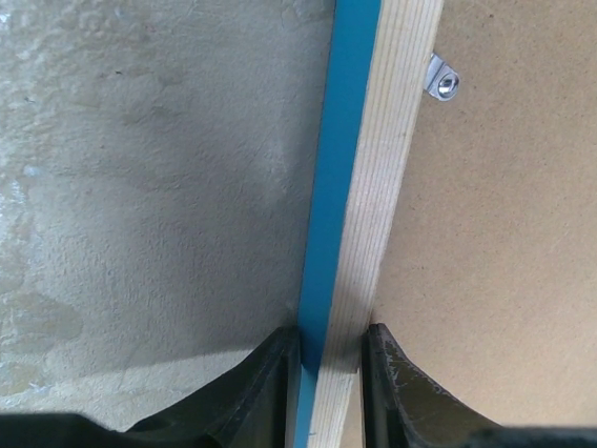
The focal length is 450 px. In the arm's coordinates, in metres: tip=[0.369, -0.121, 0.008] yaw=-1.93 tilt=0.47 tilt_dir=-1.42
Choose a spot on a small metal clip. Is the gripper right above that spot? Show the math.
Small metal clip: at (441, 78)
Going straight down, the gripper lands at: (331, 333)
Offset right in the picture ≈ 0.031 m
Offset up in the picture ≈ 0.078 m
Picture right, in the arm's axes = (cos(yaw), sin(yaw)) = (cos(-1.93), sin(-1.93)) = (-0.352, -0.936)
Picture up, in the arm's axes = (-sin(yaw), cos(yaw)) = (0.936, -0.352)
Move = offset right · picture right + offset up · picture up = 0.031 · (-0.352, -0.936) + 0.078 · (0.936, -0.352) = (0.062, -0.056) m
Target = tip + move = (0.369, -0.121) + (0.062, -0.056) = (0.431, -0.177) m
Length of the move = √(0.062² + (-0.056)²) = 0.084 m
Lined up (within 0.02 m)? 0.084 ≥ 0.02, so no
